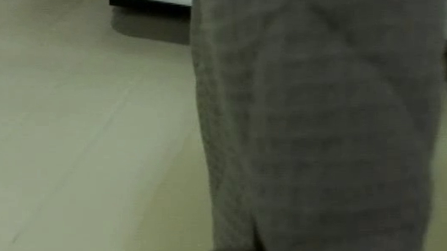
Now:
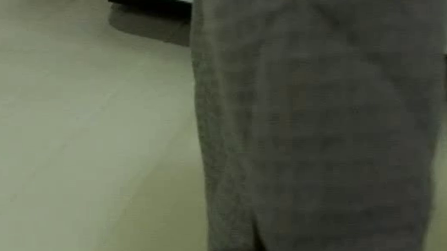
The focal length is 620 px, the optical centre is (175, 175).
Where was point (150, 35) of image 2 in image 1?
[154, 35]
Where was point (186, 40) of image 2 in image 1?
[186, 41]
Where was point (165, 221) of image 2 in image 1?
[182, 227]
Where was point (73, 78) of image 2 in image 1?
[83, 87]
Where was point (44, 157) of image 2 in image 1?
[62, 172]
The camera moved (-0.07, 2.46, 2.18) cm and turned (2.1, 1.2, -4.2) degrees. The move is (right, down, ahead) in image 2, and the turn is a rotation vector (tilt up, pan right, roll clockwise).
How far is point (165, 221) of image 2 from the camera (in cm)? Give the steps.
In image 1: (182, 227)
Lens distortion: small
Corrected for the turn = (182, 227) rotated by (-2.1, -1.2, 4.2) degrees = (164, 250)
Disparity in y = 250 - 221 = 29 px
Pixels from centre = 250 - 175 = 75 px
Depth = (focal length * move down - pixels from centre * move ahead) / disparity = (620 * 2.46 - 75 * 2.18) / 29 = (1525.2 - 163.5) / 29 = 1361.7 / 29 = 47.0 cm
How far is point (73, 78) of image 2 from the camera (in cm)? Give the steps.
In image 1: (83, 87)
Lens distortion: small
Corrected for the turn = (83, 87) rotated by (-2.1, -1.2, 4.2) degrees = (76, 103)
Disparity in y = 103 - 78 = 25 px
Pixels from centre = 103 - 175 = -72 px
Depth = (focal length * move down - pixels from centre * move ahead) / disparity = (620 * 2.46 - (-72) * 2.18) / 25 = (1525.2 - (-156.96)) / 25 = 1682.16 / 25 = 67.3 cm
